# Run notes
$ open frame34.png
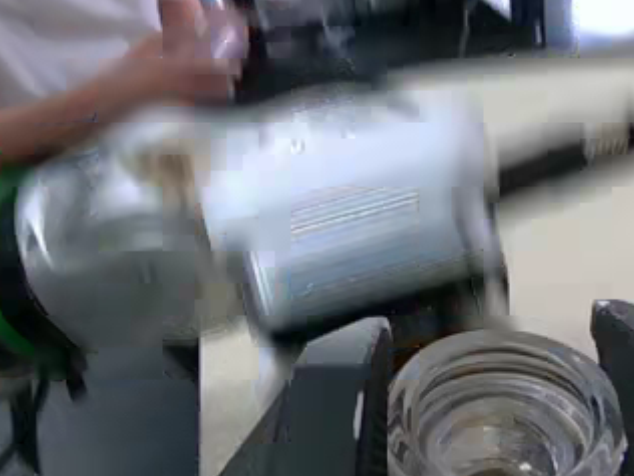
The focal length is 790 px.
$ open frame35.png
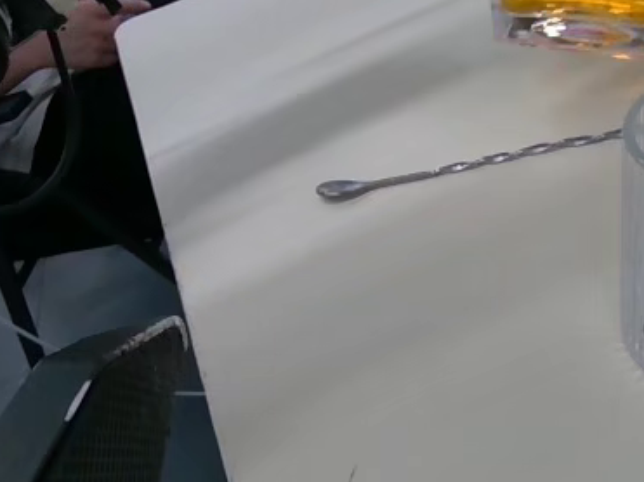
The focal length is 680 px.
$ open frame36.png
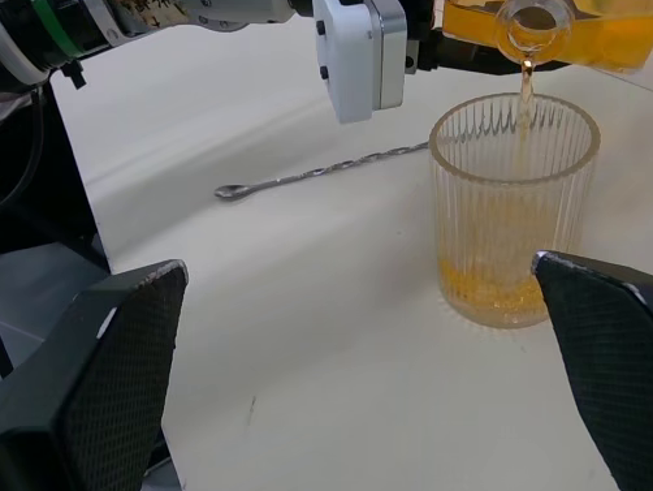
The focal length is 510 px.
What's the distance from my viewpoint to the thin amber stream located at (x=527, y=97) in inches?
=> 9.2
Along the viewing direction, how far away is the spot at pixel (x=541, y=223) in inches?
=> 8.0
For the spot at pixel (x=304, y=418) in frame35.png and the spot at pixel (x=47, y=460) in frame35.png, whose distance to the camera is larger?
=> spot at pixel (x=304, y=418) in frame35.png
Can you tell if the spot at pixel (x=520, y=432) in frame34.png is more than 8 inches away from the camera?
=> no
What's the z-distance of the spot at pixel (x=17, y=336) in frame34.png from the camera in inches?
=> 9.8
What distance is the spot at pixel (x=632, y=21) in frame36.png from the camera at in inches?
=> 7.5
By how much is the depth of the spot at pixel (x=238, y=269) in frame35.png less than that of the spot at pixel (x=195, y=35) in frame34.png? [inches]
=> 18.6
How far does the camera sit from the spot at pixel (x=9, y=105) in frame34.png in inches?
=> 37.2
